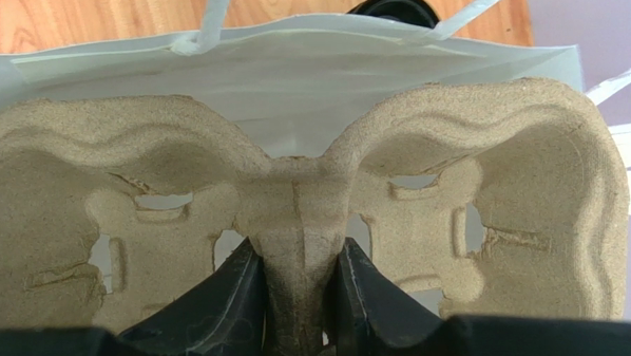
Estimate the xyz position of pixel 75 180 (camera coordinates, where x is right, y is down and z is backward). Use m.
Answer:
(-0.075, 0.001, -0.138)

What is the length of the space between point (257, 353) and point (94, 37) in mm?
323

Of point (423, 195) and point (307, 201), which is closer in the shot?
point (307, 201)

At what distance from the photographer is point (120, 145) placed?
0.120 meters

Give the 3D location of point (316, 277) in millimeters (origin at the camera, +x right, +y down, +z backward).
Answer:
(0, 25, -115)

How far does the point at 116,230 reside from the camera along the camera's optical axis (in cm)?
15.4

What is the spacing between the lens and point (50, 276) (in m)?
0.140

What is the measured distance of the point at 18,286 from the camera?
131mm

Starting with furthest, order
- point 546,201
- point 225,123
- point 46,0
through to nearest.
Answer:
point 46,0, point 546,201, point 225,123

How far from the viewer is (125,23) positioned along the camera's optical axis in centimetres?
35.7

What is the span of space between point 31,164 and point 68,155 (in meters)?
0.015

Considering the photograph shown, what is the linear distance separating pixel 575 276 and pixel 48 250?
0.168m

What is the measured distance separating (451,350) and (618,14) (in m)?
0.561

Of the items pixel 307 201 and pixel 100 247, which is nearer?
pixel 307 201

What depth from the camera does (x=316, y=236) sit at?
116 millimetres

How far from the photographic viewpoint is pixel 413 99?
120mm

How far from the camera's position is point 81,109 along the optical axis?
0.387 ft

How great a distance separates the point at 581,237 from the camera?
143mm

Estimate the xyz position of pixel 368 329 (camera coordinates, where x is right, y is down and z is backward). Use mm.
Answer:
(8, 24, -72)

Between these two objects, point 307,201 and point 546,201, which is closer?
point 307,201

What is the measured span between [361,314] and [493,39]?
52.5cm

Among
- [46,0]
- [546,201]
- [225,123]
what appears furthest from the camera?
[46,0]

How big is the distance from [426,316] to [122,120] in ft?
0.290
